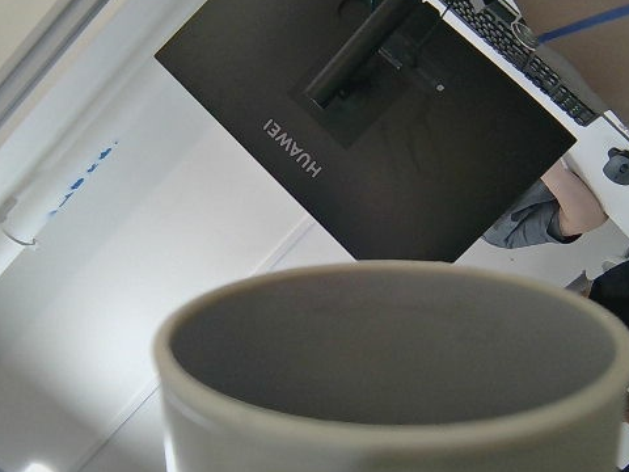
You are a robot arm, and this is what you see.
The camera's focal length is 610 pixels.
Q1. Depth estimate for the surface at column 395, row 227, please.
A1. around 80.7 cm

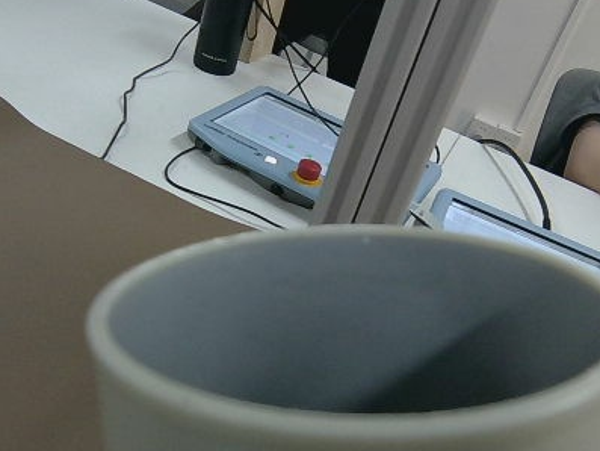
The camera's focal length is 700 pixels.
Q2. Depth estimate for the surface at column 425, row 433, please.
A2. around 7.7 cm

